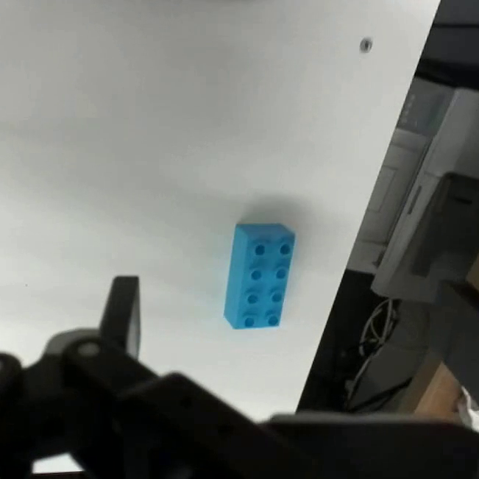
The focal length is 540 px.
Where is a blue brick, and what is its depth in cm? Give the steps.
Position in the image: (262, 247)
Endpoints: (251, 327), (266, 223)
Size in the image = sqrt((266 - 251)^2 + (327 - 223)^2) = 105 px
Actual size: about 6.4 cm
Depth = focal length * actual size / size in the image = 540 * 6.4 / 105 = 32.9 cm
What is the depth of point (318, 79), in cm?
30.2
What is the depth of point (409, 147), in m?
1.021
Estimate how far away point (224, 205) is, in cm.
31.8
